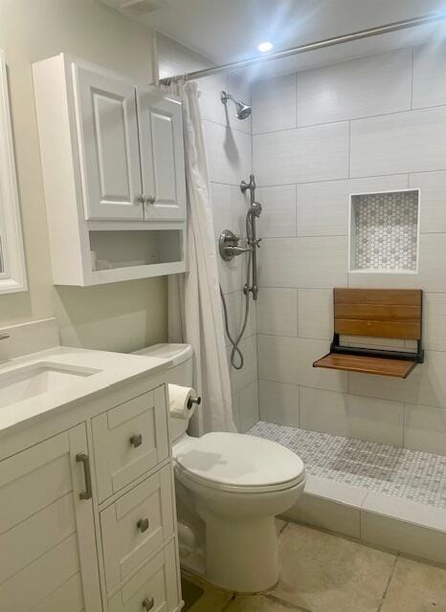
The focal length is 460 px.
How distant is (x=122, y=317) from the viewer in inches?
80.7

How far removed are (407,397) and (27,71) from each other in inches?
96.6

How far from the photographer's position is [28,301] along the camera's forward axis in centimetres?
165

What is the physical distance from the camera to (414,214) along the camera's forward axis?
8.50 ft

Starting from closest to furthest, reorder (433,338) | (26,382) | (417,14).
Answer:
(26,382), (417,14), (433,338)

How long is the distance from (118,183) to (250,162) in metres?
1.38

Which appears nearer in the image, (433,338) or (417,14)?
(417,14)

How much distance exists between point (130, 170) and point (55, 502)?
122 centimetres

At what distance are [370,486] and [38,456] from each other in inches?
71.3

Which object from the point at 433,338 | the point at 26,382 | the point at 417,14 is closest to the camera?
the point at 26,382

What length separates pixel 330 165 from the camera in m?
2.70

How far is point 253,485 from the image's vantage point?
1.64 meters

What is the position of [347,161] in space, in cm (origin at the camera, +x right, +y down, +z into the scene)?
(72, -84, 265)

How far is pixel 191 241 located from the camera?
7.04ft

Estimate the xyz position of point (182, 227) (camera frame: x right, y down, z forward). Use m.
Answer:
(-0.19, -0.36, 2.10)

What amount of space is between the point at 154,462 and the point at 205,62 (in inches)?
82.0

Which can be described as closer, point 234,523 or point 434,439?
point 234,523

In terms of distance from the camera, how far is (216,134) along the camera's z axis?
2.57 meters

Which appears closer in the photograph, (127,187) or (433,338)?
(127,187)

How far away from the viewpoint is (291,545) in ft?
6.80

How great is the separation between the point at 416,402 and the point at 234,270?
131 centimetres

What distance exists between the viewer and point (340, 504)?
208 cm

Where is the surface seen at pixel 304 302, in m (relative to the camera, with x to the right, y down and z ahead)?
(0.52, -0.02, 2.89)
